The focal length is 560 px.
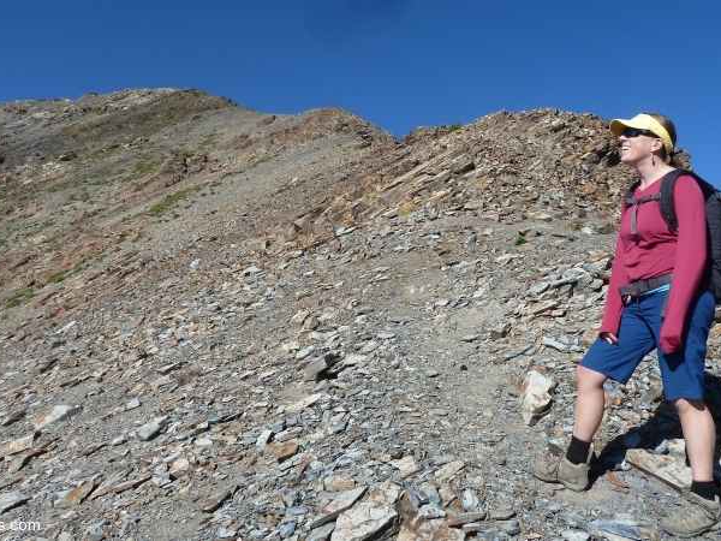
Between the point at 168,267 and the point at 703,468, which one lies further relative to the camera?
the point at 168,267

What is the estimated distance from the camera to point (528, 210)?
1191cm

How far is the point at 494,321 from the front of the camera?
7593mm

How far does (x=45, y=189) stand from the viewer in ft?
136

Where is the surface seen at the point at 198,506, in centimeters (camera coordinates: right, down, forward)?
(-138, 203, 485)

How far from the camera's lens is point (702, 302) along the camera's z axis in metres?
3.49

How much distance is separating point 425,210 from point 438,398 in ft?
26.3

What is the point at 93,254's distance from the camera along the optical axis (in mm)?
22985

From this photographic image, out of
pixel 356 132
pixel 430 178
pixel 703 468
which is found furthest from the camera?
pixel 356 132

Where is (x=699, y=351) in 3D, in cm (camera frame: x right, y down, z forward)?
(220, 53, 348)

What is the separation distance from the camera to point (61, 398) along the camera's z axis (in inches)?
377

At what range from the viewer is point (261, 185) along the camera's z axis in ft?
85.2

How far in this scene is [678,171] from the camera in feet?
11.8

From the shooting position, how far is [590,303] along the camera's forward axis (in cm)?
713

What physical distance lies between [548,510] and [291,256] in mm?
10466

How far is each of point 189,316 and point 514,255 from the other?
6806 mm

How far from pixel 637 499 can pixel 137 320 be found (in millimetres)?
11352

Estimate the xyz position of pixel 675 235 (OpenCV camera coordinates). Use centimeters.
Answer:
(211, -24, 361)

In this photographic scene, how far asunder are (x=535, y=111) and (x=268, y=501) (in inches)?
649

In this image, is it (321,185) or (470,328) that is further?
(321,185)

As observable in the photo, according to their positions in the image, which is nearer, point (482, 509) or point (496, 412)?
point (482, 509)

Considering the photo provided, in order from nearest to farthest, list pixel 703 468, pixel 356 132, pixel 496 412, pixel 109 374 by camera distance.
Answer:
1. pixel 703 468
2. pixel 496 412
3. pixel 109 374
4. pixel 356 132

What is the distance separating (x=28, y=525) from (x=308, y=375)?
3.16 metres
